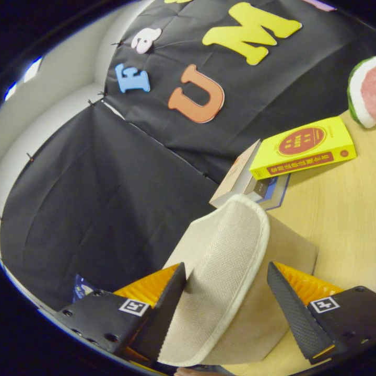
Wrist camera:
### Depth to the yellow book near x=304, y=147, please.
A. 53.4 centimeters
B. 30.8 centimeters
B.

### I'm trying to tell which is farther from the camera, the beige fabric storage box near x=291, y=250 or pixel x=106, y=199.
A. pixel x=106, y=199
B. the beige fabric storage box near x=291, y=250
A.

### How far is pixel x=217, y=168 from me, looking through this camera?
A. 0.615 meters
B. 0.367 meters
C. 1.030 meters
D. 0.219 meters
C.

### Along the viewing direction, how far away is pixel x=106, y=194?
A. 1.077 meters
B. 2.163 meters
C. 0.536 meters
A.

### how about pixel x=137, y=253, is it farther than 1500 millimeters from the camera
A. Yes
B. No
B.

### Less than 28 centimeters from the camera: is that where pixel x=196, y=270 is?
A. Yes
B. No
A.

